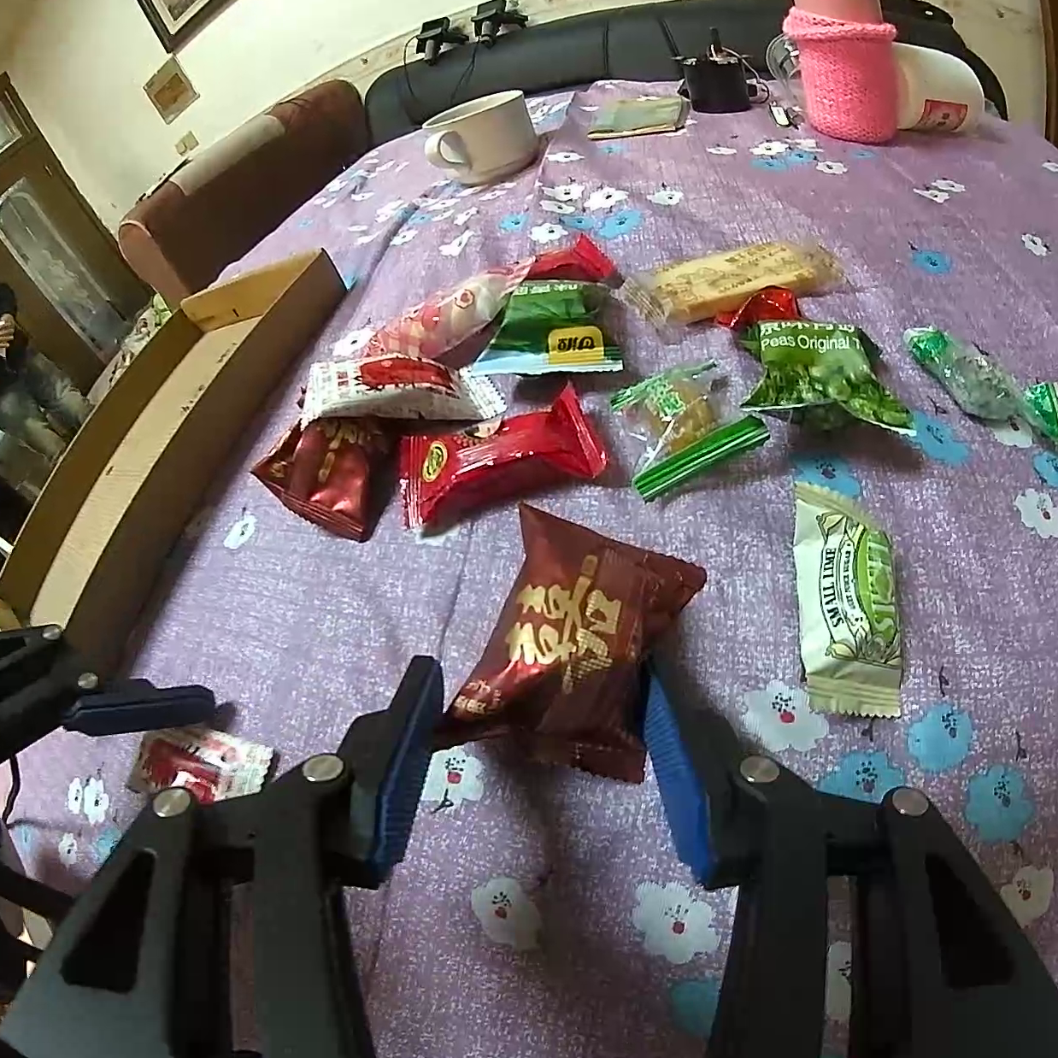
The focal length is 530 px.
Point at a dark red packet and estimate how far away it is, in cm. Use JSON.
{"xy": [577, 634], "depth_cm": 10.8}
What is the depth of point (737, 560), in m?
0.13
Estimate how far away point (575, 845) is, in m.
0.11
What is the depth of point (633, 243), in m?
0.23
